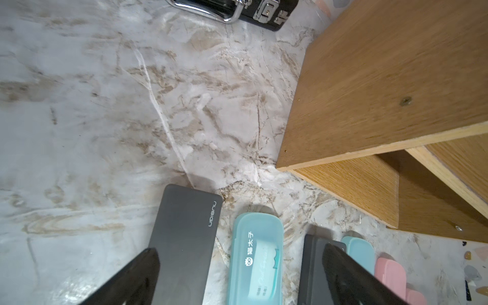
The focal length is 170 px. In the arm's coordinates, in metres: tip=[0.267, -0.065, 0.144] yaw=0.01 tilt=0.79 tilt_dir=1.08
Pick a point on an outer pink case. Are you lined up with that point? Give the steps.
Outer pink case: at (390, 273)
Spot straight below the gripper: (198, 226)
Gap right in the image ~ 0.371 m
Gap up in the image ~ -0.107 m
Image right, in the arm's axes = (cos(yaw), sin(yaw)) = (cos(0.01), sin(0.01)) = (1.000, 0.010)
Image up, in the arm's axes = (-sin(yaw), cos(yaw)) = (-0.010, 1.000)
Move = gap right * image right + gap up * image up = 0.371 * (1.000, 0.010) + (-0.107) * (-0.010, 1.000) = (0.372, -0.103) m
Target = tip + move = (0.267, -0.065) + (0.372, -0.103) = (0.639, -0.168) m
Distance to move = sqrt(0.372**2 + (-0.103)**2) = 0.386 m
Lined up (within 0.02 m)? 0.386 >= 0.02, so no
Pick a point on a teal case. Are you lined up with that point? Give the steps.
Teal case: at (256, 254)
Spot straight below the gripper: (198, 226)
Gap right in the image ~ 0.079 m
Gap up in the image ~ -0.039 m
Image right, in the arm's axes = (cos(yaw), sin(yaw)) = (cos(0.01), sin(0.01)) = (1.000, 0.010)
Image up, in the arm's axes = (-sin(yaw), cos(yaw)) = (-0.010, 1.000)
Move = gap right * image right + gap up * image up = 0.079 * (1.000, 0.010) + (-0.039) * (-0.010, 1.000) = (0.079, -0.038) m
Target = tip + move = (0.267, -0.065) + (0.079, -0.038) = (0.346, -0.103) m
Distance to move = sqrt(0.079**2 + (-0.038)**2) = 0.088 m
Lined up (within 0.02 m)? 0.088 >= 0.02, so no
